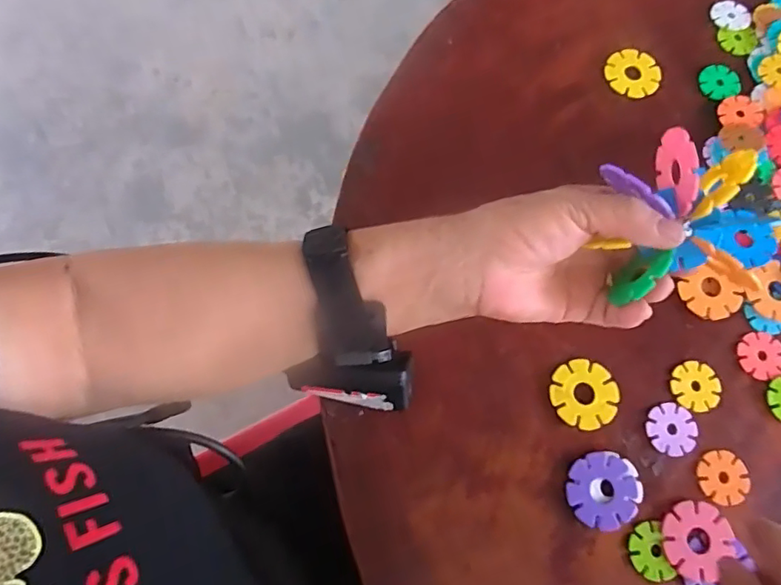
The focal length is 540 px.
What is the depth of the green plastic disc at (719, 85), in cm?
43.1
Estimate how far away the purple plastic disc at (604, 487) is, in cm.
33.0
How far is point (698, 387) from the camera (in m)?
0.355
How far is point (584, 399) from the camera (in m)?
0.346
